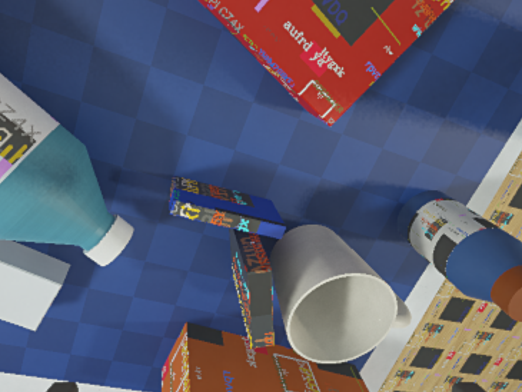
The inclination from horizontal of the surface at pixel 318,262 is 85°.
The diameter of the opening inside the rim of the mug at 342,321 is 6.9 centimetres.
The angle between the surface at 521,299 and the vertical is 89°.
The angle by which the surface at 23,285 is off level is 0°.
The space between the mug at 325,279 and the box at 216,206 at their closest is 2.2 centimetres.
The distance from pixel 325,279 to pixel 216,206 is 7.8 centimetres.
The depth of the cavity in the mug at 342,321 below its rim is 6.9 centimetres.
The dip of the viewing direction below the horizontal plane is 62°.
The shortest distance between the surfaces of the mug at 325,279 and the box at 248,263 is 1.0 centimetres.
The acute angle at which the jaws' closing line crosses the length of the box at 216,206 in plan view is 18°.
